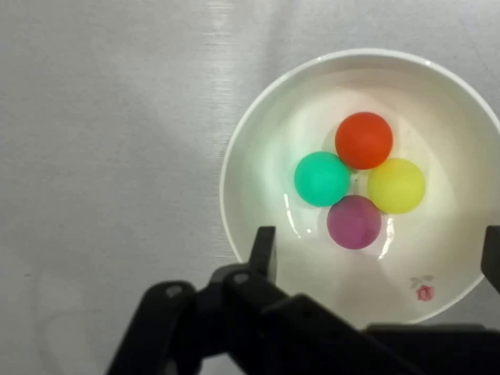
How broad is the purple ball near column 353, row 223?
Approximately 3.9 centimetres.
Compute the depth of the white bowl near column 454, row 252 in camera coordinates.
Approximately 25.0 centimetres.
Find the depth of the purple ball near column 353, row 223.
Approximately 26.9 centimetres.
